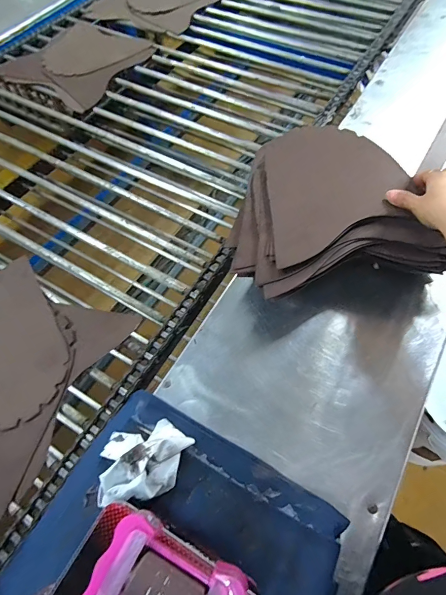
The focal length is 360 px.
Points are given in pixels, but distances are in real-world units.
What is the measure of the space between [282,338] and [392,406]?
15.7 cm

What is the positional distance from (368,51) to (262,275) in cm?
76.2

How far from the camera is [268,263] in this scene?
17.97 inches

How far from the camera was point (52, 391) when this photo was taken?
18.89 inches

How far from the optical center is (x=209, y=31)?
3.139ft

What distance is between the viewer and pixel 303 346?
0.49m

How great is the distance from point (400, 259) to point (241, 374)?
256mm

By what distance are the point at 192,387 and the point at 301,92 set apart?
690mm

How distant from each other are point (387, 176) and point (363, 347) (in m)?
0.25

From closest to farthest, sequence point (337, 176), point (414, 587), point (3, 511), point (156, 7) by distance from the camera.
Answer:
point (414, 587) → point (3, 511) → point (337, 176) → point (156, 7)

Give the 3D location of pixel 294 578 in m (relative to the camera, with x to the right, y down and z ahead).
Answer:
(0.071, 0.280, 0.358)

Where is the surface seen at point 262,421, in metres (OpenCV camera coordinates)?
(0.049, 0.152, 0.443)

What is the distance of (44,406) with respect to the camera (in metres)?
0.47

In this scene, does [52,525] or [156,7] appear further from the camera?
[156,7]

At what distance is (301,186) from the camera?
1.650 feet

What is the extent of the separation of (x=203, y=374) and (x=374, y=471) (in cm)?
23.0

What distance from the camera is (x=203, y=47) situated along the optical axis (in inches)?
36.07

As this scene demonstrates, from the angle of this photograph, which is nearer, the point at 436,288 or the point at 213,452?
the point at 213,452

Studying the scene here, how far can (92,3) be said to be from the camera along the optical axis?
1.04m

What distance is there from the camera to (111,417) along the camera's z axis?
46.1cm

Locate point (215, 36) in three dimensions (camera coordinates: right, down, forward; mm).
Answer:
(-20, -690, 950)

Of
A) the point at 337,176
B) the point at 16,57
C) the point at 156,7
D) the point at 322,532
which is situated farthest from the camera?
the point at 156,7

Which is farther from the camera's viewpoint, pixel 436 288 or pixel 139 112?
pixel 139 112
